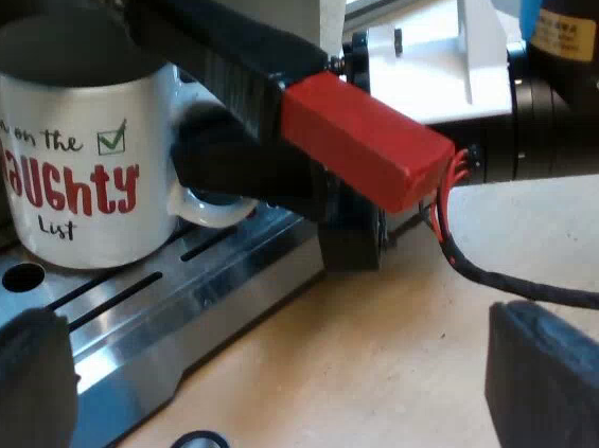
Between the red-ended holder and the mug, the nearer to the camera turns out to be the red-ended holder.
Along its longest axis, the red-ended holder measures 5 cm.
